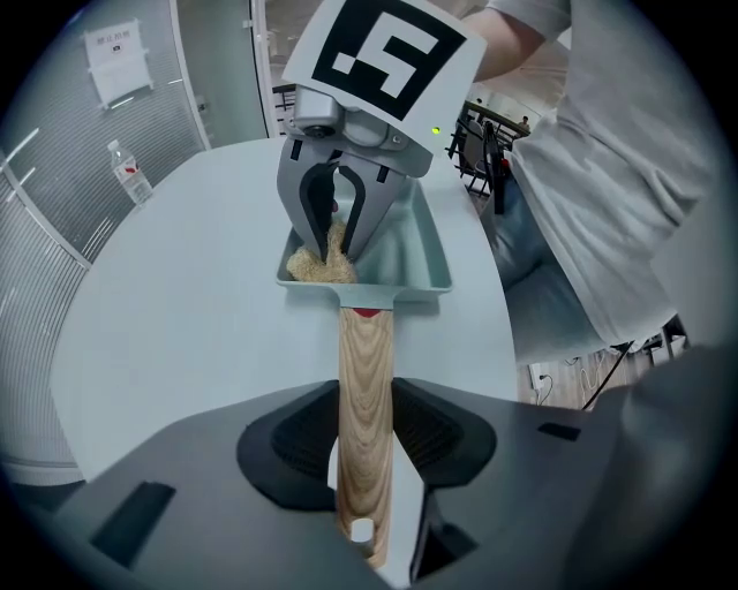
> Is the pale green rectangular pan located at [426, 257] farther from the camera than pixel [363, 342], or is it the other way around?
pale green rectangular pan located at [426, 257]
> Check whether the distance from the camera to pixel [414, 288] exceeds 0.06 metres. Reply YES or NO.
YES
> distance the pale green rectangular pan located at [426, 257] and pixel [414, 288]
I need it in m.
0.070
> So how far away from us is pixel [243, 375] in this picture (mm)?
130
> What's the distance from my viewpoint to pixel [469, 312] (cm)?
17.8
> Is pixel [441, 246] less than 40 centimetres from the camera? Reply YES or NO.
YES
